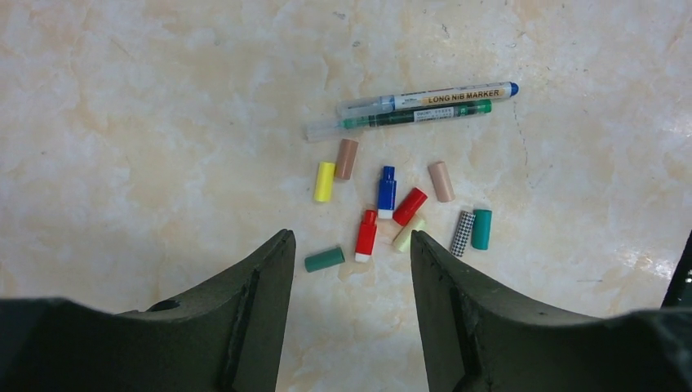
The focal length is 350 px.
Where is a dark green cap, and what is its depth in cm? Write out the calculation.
Location: (324, 259)
Edges: (305, 266), (342, 253)
Apparent size = √((342 − 305)² + (266 − 253)²) = 39 px
Actual size ≈ 3.1 cm
Depth = focal length × actual size / apparent size = 350 × 3.1 / 39 = 27.8 cm
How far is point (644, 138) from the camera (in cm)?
26.7
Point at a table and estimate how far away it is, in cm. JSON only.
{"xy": [122, 122], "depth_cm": 28.3}
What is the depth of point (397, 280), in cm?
28.3
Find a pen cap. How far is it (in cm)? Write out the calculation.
Location: (387, 204)
Edges: (385, 218), (388, 165)
Apparent size = √((388 − 385)² + (218 − 165)²) = 53 px
Actual size ≈ 4.0 cm
Depth = focal length × actual size / apparent size = 350 × 4.0 / 53 = 26.4 cm
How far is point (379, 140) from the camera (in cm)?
27.6
